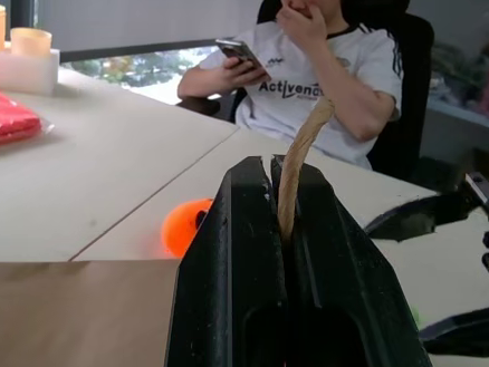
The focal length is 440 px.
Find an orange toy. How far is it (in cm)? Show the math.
Position in the image: (179, 231)
Opposite edges: (168, 249), (193, 201)
Apparent size = √((193 − 168)² + (249 − 201)²) = 54 px
Real size ≈ 5.1 cm
Distance from the camera = focal length × real size / apparent size = 440 × 5.1 / 54 = 41.6 cm
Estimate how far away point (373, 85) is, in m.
0.989
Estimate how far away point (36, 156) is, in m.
0.513
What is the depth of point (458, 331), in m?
0.217
